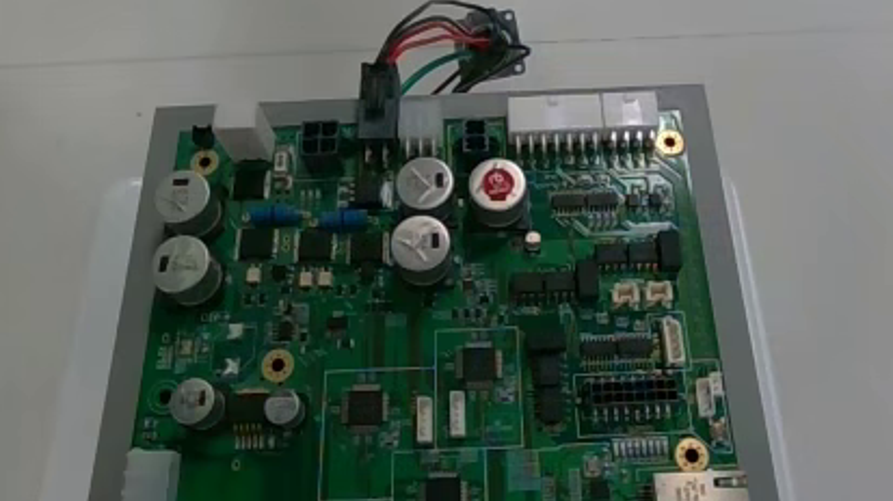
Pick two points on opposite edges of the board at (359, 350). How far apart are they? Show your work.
Actual size ≈ 17.2 cm
Edge pixels: (145, 358), (717, 339)
Size in the image = sqrt((717 - 145)^2 + (358 - 339)^2) = 572 px
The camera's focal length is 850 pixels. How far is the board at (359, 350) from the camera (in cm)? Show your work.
Depth = focal length * actual size / size in the image = 850 * 17.2 / 572 = 25.6 cm
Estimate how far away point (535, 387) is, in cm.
24.7
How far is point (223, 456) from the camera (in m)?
0.241
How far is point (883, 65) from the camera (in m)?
0.469
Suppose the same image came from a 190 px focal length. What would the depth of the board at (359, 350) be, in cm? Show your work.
Depth = focal length * actual size / size in the image = 190 * 17.2 / 572 = 5.7 cm
